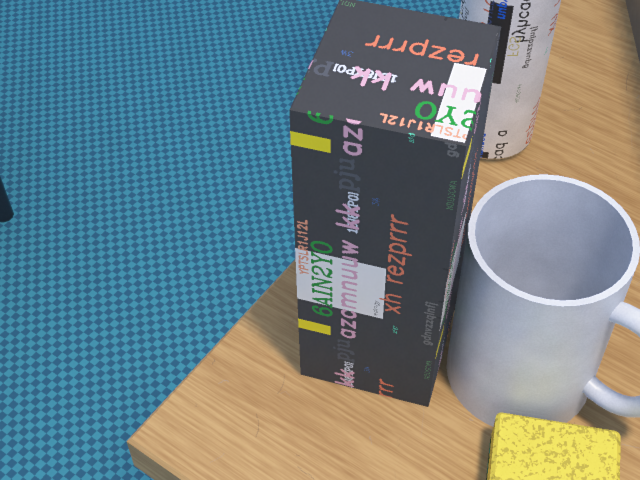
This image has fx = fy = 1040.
(1) Tell me the distance between the box at (386, 191) and the surface at (523, 230). Use a full sentence.
Solution: Taking depth into account, the box at (386, 191) and the surface at (523, 230) are 119 mm apart.
(2) I wonder if the box at (386, 191) is further away from the camera than the surface at (523, 230).
Solution: nope
(3) which one is more distant the surface at (365, 208) or the surface at (157, 210)
Use a full sentence.
Solution: For the surface at (365, 208) versus the surface at (157, 210), the deeper object is the surface at (157, 210).
(4) Quick one: the surface at (321, 201) nearer the lens than the surface at (115, 39)?
Solution: yep
(5) Tell me how far into the scene the surface at (511, 277) sits, measured from the camera. Use a full sentence.
Solution: As far as I can tell, the surface at (511, 277) is 530 mm from the camera.
(6) If you stretched a string from the surface at (511, 277) straight to the surface at (321, 201), how long would it be? Use a full sentence.
Solution: Taking depth into account, the surface at (511, 277) and the surface at (321, 201) are 149 mm apart.
(7) Camera-to-surface at (340, 273) range? Use a full sentence.
Solution: The z-distance from the camera to the surface at (340, 273) is 457 mm.
